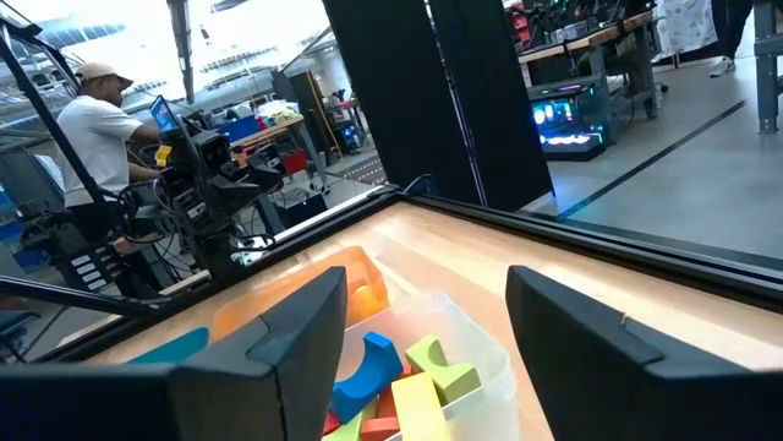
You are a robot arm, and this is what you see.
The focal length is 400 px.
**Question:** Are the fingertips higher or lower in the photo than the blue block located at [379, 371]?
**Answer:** higher

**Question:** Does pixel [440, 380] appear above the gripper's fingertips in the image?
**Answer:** no

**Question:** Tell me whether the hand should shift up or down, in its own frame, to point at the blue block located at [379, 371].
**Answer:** down

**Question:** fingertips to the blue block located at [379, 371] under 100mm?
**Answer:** no

